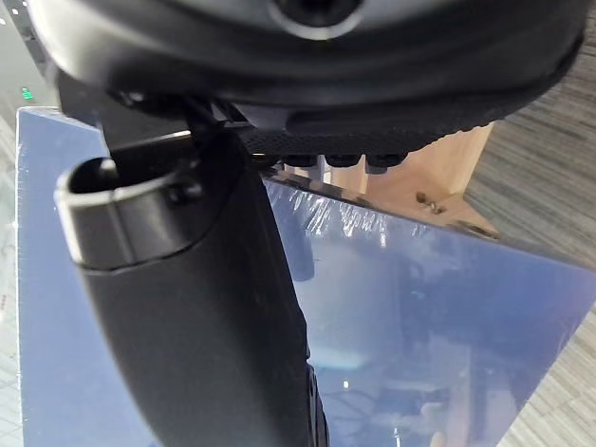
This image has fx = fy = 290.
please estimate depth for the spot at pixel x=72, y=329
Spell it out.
One hundred fifty-two millimetres
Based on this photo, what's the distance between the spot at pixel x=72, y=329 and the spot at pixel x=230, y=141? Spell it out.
One hundred fifty-eight millimetres
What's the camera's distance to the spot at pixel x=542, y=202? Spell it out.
Seven hundred forty-one millimetres
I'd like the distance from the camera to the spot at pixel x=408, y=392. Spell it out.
One hundred sixty-five millimetres
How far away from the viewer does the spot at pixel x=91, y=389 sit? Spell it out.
One hundred seventy-three millimetres
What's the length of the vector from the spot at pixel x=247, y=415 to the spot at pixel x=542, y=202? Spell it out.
Nine hundred forty-seven millimetres
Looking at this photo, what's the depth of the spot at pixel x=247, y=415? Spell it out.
Sixty-two millimetres
